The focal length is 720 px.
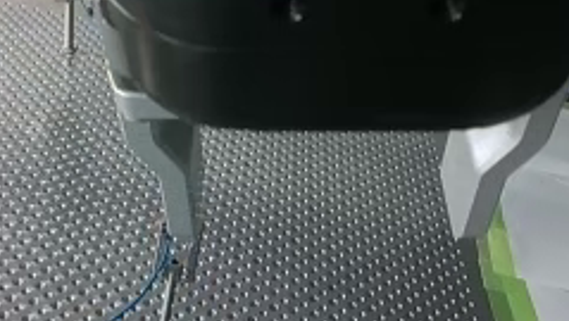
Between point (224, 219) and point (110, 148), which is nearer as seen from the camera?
point (224, 219)

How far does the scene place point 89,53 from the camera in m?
0.991

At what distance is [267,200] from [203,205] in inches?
3.04

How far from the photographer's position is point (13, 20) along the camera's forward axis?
102.1 cm

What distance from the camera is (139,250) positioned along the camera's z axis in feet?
2.369

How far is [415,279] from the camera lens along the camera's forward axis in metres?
0.777

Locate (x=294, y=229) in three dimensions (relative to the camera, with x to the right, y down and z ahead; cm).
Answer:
(1.1, 7.7, 79.8)

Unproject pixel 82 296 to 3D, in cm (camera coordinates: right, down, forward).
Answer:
(-18.7, 12.6, 66.3)

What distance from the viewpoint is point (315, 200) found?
0.846 metres

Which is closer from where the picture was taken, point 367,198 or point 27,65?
point 367,198

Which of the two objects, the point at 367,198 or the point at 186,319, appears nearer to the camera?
the point at 186,319

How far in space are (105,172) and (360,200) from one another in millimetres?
299

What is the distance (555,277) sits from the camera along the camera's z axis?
0.830 m

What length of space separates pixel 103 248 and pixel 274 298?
0.584ft

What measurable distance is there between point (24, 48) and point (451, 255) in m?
0.612

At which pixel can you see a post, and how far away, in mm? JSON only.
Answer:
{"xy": [165, 312], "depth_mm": 592}

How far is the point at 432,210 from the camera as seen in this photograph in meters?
0.877

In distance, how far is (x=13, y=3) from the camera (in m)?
1.057
